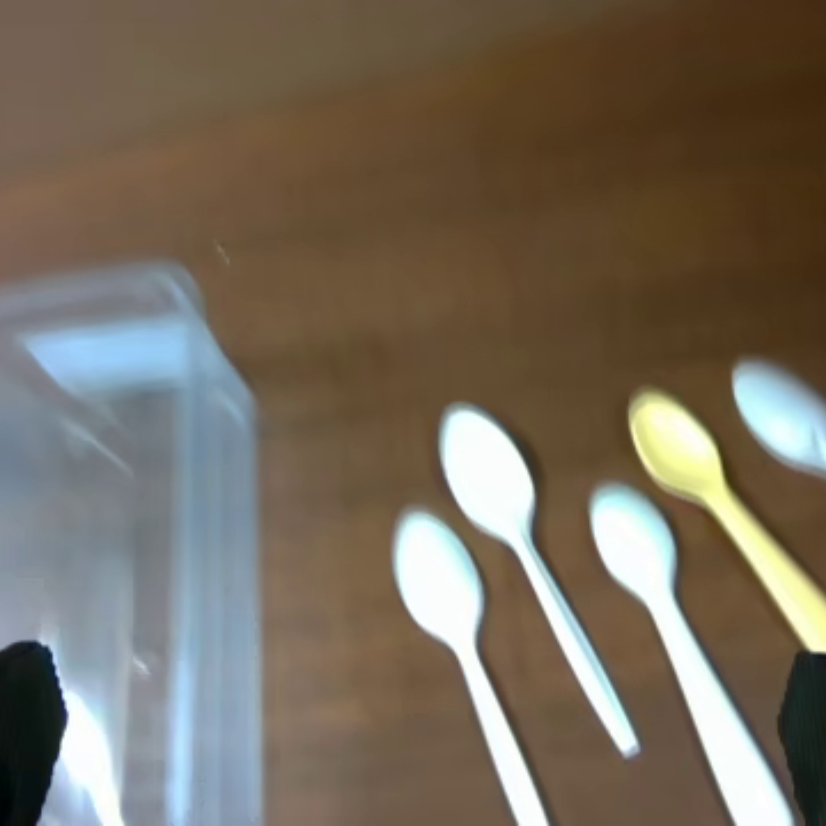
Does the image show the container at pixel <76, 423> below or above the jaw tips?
Above
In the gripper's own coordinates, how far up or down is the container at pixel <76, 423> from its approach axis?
Down 10.7 cm
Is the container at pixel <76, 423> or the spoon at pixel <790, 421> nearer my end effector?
The spoon
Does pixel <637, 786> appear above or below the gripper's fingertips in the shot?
Below
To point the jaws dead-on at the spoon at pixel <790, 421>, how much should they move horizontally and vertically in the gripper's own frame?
Right 17.7 cm; down 8.2 cm
